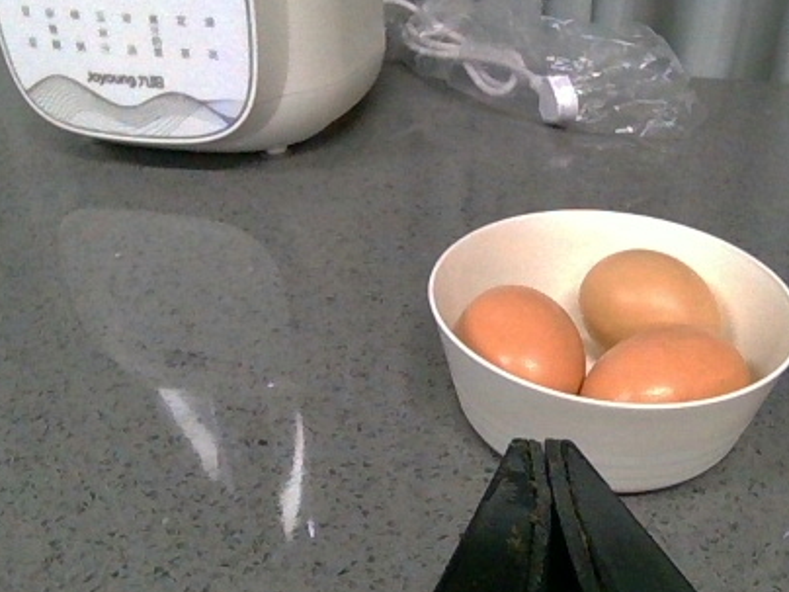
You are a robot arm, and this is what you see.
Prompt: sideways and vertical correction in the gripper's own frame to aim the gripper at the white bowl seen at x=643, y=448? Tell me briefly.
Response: The gripper should go 4.3 cm right and 7.7 cm down.

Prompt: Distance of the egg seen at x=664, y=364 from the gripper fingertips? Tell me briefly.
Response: approx 13.8 cm

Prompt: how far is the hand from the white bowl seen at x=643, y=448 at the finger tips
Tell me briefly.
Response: 12.5 cm.

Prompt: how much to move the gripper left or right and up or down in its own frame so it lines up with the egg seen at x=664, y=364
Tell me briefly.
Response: The gripper should go 5.2 cm right and 6.4 cm down.

